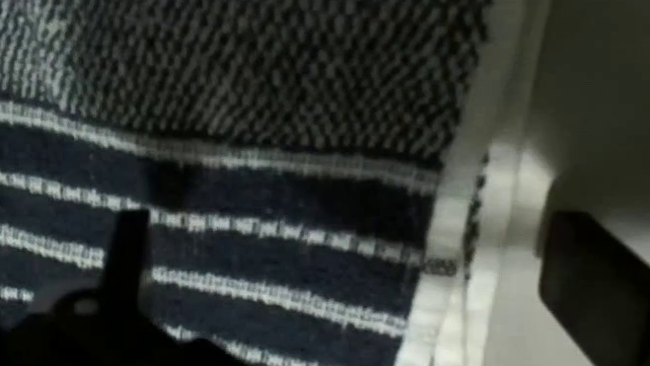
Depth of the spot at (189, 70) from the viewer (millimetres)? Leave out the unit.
155
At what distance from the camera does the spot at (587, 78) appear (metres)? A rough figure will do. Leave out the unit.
0.16
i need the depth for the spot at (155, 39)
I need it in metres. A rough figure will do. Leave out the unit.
0.15
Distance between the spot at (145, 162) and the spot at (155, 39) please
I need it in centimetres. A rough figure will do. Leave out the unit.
3
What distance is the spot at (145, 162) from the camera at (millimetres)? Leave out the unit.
170
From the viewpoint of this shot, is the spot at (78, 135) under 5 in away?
no
